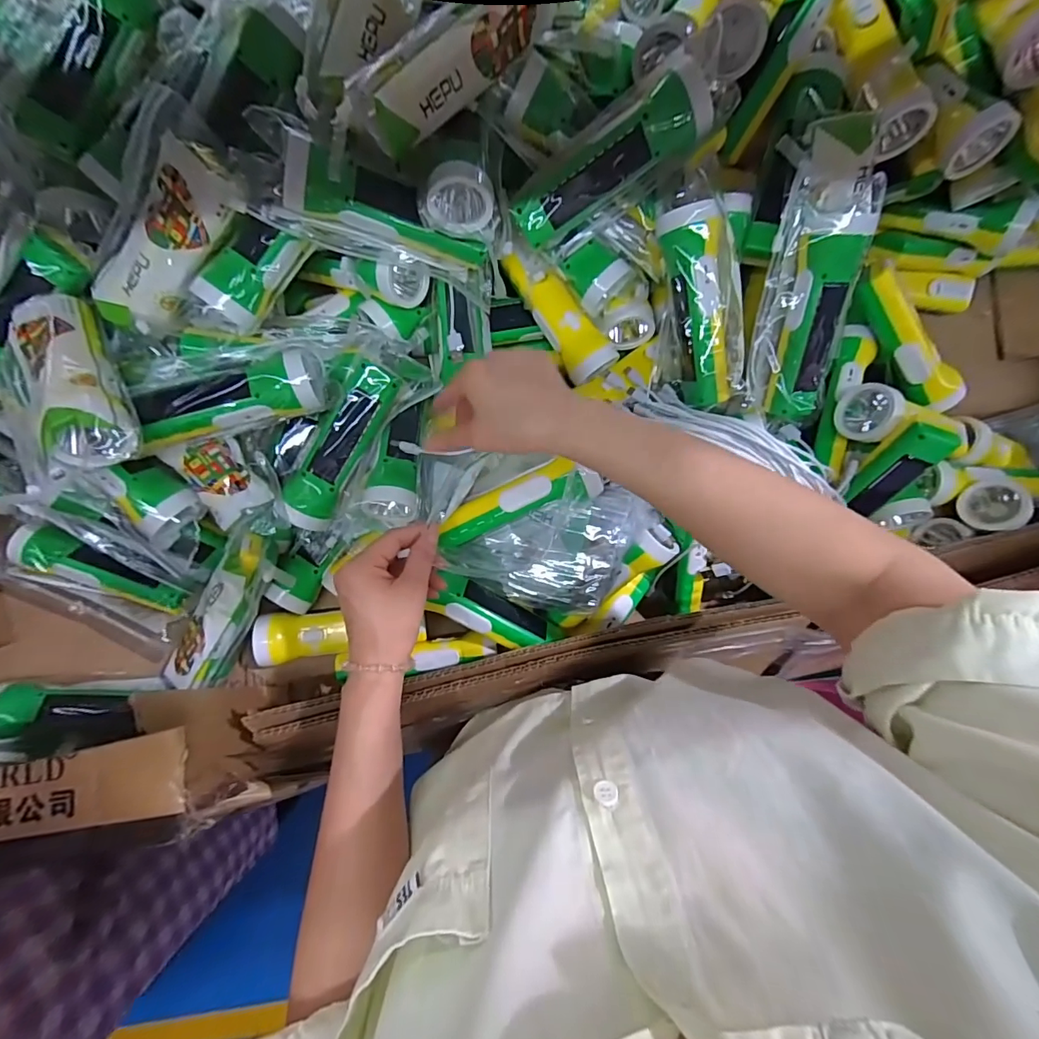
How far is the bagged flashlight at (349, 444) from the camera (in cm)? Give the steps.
Endpoints: (382, 366), (293, 526)
True size ≈ 17.4 cm
Size in pixels = √((382 - 293)² + (526 - 366)²) = 183 px
Focal length ≈ 480 px
Depth = focal length × true size / size in pixels = 480 × 17.4 / 183 = 45.6 cm
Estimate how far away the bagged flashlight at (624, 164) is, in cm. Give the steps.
Endpoints: (522, 235), (710, 83)
True size ≈ 20.4 cm
Size in pixels = √((710 - 522)² + (235 - 83)²) = 242 px
Depth = focal length × true size / size in pixels = 480 × 20.4 / 242 = 40.5 cm
